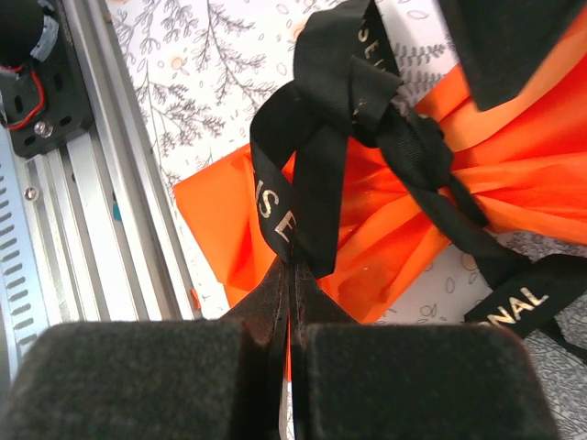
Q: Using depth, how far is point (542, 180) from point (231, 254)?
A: Approx. 14.4cm.
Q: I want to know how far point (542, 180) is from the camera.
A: Approx. 15.0cm.
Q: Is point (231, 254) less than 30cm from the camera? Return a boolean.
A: True
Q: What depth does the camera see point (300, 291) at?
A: Approx. 10.3cm.
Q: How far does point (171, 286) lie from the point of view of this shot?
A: Approx. 25.1cm.
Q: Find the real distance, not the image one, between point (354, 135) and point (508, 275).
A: Approx. 10.6cm.
